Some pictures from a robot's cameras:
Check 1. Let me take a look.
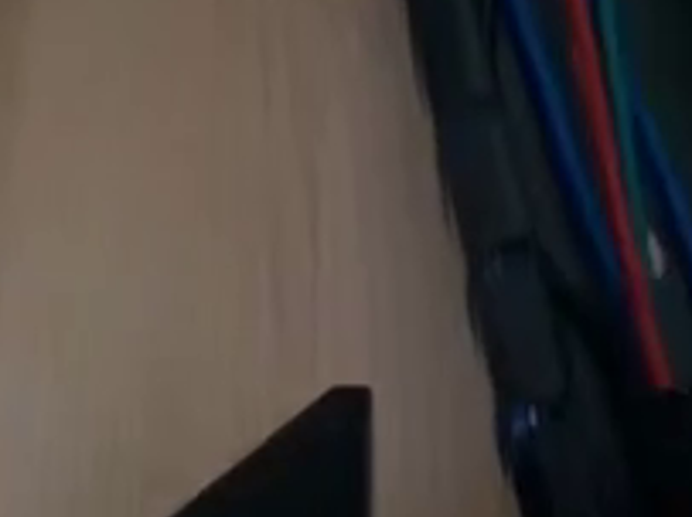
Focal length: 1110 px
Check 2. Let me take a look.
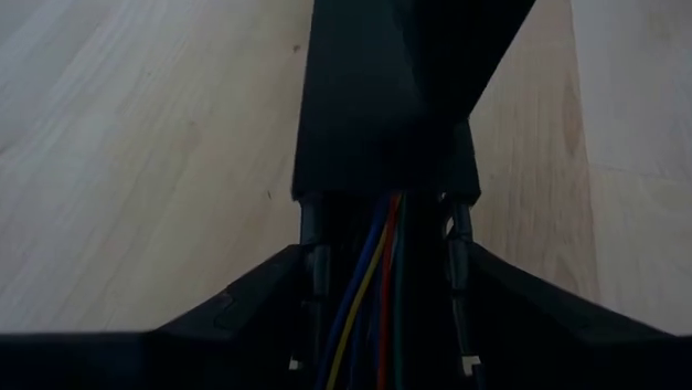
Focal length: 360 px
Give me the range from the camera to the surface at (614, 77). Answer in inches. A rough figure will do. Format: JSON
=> {"answer_in": 7}
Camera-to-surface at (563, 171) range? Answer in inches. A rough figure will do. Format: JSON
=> {"answer_in": 6}
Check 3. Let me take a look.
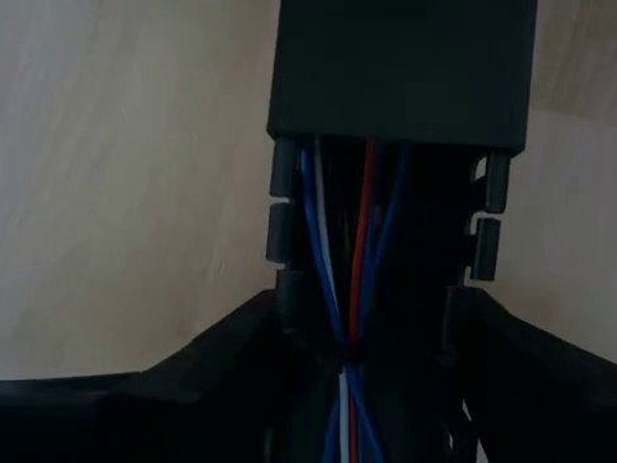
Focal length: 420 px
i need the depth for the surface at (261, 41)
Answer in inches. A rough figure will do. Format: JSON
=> {"answer_in": 5}
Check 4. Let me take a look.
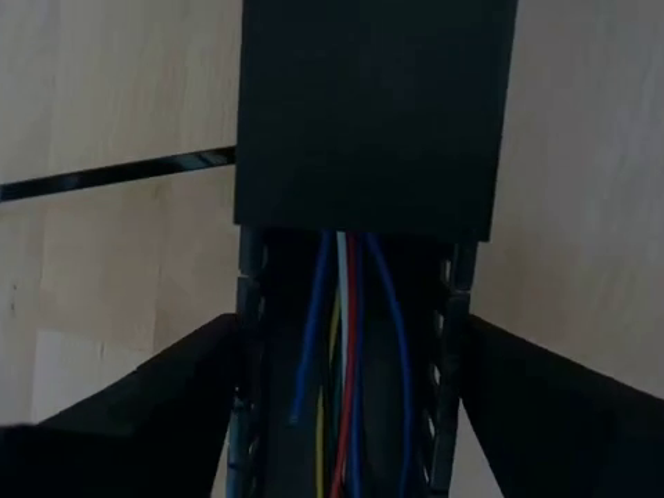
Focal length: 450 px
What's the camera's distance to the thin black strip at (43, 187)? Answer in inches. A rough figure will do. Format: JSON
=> {"answer_in": 6}
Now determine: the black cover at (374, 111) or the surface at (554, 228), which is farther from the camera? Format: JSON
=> {"answer": "surface at (554, 228)"}
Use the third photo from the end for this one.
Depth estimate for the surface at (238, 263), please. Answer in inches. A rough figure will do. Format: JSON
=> {"answer_in": 5}
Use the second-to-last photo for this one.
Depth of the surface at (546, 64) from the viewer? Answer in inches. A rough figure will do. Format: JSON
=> {"answer_in": 5}
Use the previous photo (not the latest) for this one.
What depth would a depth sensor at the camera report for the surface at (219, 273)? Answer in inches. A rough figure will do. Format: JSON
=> {"answer_in": 5}
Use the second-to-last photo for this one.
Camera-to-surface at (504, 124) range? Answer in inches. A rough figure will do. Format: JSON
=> {"answer_in": 3}
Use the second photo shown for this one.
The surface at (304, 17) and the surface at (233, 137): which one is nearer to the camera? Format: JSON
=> {"answer": "surface at (233, 137)"}
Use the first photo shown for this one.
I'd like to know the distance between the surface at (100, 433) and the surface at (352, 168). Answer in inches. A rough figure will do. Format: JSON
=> {"answer_in": 2}
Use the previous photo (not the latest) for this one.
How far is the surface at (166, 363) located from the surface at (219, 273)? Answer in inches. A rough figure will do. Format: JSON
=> {"answer_in": 3}
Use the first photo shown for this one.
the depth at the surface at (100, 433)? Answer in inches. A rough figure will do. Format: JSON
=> {"answer_in": 6}
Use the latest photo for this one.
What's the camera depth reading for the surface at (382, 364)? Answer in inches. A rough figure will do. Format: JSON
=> {"answer_in": 4}
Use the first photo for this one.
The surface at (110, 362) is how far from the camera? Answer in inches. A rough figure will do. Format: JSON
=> {"answer_in": 6}
